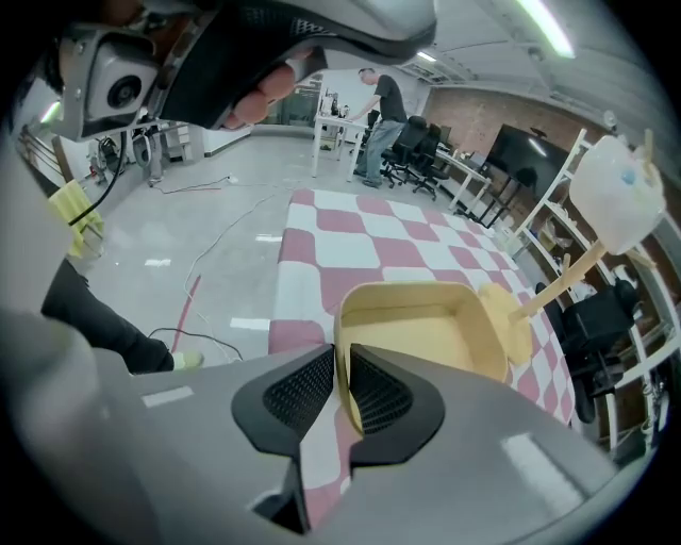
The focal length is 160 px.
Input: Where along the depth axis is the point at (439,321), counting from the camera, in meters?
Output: Seen from the camera, the point at (439,321) lies at a depth of 0.133 meters.
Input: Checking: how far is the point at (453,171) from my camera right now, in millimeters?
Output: Along the camera's viewing axis, the point at (453,171) is 2570 millimeters out.
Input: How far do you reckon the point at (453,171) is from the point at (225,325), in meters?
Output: Measured in 3D, the distance from the point at (453,171) to the point at (225,325) is 4.100 meters.
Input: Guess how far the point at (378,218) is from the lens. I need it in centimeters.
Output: From the viewpoint of this photo, the point at (378,218) is 29.6 centimeters away.
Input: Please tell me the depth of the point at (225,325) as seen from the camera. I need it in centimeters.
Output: The distance from the camera to the point at (225,325) is 65.7 centimeters.
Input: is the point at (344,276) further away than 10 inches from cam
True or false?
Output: false
